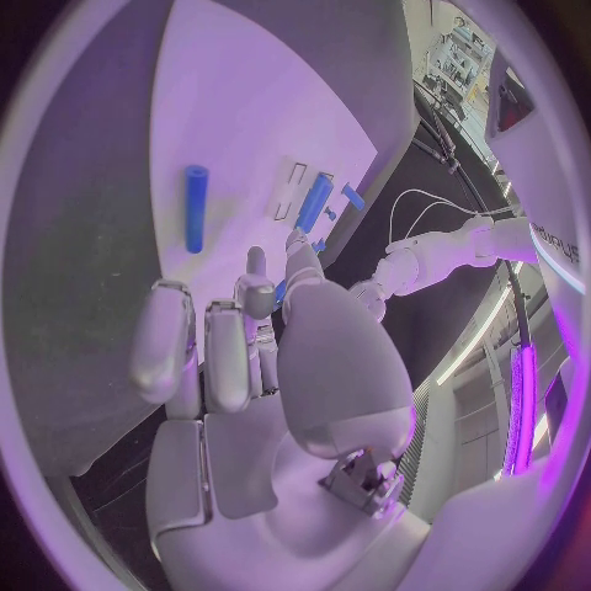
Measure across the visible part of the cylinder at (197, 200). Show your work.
Actual size ≈ 5.0 cm
Edges: (197, 165), (197, 253)
Size in pixels = 253 - 165 = 88 px
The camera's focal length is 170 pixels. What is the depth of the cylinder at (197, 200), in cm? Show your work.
Depth = focal length * actual size / size in pixels = 170 * 5.0 / 88 = 9.7 cm
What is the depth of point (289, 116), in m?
0.11
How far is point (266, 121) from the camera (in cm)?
9.7
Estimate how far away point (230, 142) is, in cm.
9.1
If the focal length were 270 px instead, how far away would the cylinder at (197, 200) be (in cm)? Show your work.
Depth = focal length * actual size / size in pixels = 270 * 5.0 / 88 = 15.3 cm
